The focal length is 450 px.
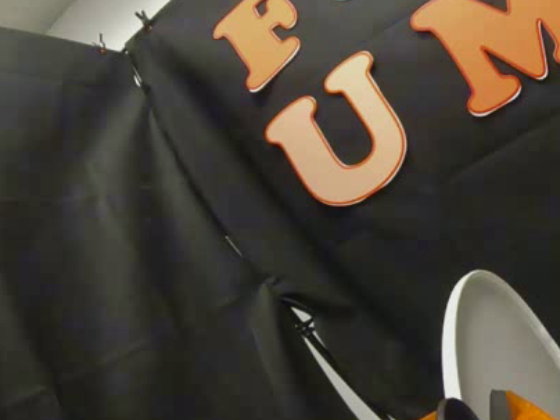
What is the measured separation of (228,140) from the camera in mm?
1178

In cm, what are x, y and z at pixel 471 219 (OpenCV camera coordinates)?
(37.3, 2.1, 83.2)

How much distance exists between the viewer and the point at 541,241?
2.473 feet

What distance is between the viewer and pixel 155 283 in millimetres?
951

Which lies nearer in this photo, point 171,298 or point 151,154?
point 171,298

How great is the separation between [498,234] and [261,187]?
0.585 metres

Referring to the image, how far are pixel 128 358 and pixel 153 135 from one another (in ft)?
2.255

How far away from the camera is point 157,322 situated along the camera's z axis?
2.923ft

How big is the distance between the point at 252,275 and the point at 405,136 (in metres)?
0.531

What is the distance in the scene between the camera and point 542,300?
76.1cm

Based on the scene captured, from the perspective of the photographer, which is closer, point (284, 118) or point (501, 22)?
point (501, 22)

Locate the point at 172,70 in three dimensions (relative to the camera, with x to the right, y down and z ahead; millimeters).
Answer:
(-350, -452, 1270)

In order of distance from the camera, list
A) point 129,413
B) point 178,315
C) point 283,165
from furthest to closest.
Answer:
point 283,165, point 178,315, point 129,413

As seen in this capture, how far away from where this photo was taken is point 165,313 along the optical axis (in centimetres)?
91.4

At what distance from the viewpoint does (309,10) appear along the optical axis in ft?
3.345

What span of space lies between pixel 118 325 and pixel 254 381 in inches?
12.44

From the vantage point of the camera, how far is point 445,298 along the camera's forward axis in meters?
0.897

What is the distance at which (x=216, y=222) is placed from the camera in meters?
1.175

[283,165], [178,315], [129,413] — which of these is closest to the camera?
[129,413]

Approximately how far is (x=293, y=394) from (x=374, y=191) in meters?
0.540

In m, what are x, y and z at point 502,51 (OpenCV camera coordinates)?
(0.406, -0.367, 0.764)

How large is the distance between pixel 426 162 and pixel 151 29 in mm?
1040

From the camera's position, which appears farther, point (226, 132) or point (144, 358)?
point (226, 132)
